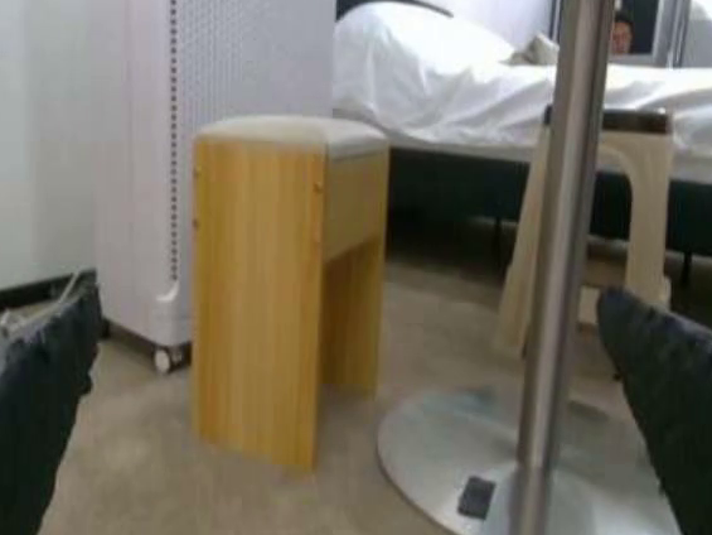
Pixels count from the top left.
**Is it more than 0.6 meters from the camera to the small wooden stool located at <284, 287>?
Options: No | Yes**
Yes

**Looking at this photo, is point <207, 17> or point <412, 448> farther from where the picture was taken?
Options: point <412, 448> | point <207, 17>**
point <207, 17>

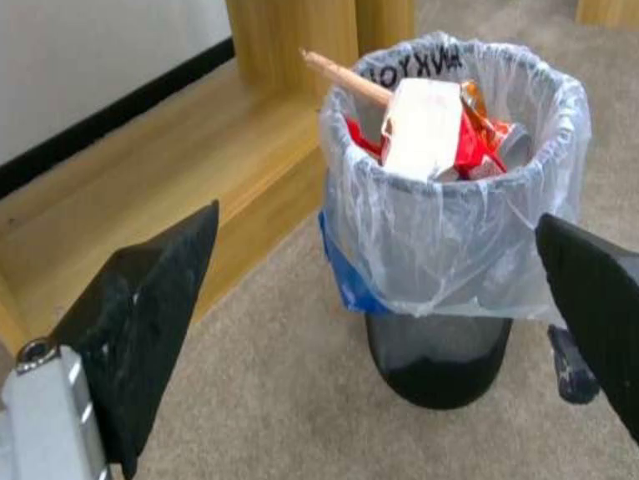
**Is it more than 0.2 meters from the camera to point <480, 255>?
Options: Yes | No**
Yes

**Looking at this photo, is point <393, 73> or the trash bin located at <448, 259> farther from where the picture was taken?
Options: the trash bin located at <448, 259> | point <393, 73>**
point <393, 73>

